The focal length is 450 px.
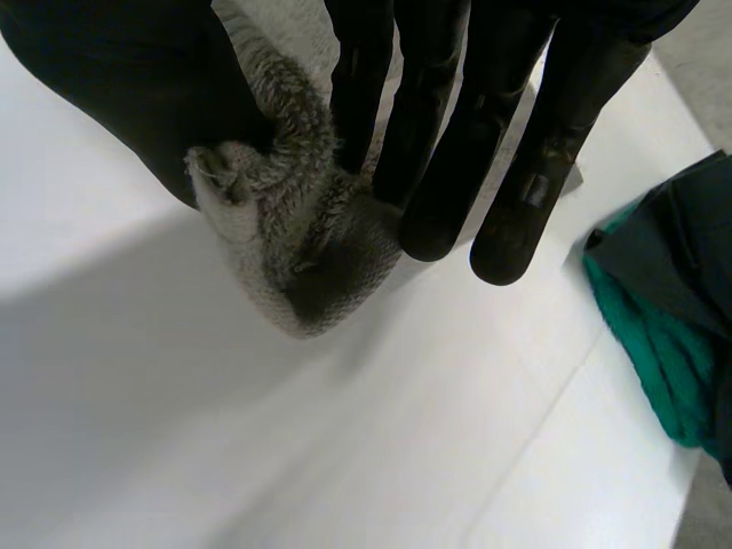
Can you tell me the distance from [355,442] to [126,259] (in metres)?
0.123

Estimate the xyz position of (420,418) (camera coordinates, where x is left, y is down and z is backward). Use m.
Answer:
(-0.029, 0.072, -0.221)

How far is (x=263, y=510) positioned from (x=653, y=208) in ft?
0.914

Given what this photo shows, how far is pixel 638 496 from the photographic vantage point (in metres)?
0.287

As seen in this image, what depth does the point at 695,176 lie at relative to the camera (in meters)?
0.256

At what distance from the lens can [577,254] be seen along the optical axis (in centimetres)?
33.5

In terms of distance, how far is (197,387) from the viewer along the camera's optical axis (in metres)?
0.175

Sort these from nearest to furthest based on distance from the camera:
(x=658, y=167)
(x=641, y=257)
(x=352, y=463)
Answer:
(x=352, y=463)
(x=641, y=257)
(x=658, y=167)

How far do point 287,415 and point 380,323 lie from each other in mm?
65

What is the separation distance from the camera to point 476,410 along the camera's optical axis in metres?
0.240

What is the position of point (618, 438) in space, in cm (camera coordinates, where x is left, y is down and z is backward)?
(-16.8, 11.0, -29.3)

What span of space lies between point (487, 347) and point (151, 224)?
7.33 inches

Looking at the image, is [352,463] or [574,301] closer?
[352,463]

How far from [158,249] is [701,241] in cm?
29.0

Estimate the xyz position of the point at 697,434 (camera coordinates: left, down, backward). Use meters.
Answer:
(-0.229, 0.112, -0.306)

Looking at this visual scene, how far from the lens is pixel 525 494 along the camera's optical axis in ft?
0.786

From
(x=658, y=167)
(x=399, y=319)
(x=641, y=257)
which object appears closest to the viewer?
(x=399, y=319)

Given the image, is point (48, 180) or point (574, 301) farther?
point (574, 301)

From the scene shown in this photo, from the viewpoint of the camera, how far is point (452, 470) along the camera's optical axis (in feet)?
0.725

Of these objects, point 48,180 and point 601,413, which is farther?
point 601,413

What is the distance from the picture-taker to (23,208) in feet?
0.532

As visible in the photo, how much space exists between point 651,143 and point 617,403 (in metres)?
0.322

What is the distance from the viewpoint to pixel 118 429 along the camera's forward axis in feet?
0.515
